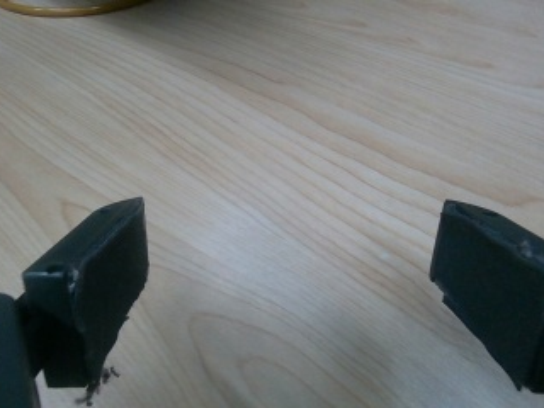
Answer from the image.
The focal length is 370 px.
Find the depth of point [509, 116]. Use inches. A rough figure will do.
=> 8 in.
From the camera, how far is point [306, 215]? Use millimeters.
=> 152 mm.
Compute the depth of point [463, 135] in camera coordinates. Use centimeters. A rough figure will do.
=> 19 cm.
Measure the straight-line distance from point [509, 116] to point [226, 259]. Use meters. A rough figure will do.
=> 0.17 m.
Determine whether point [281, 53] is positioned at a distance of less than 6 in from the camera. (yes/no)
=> No.
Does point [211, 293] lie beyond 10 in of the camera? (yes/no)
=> No.
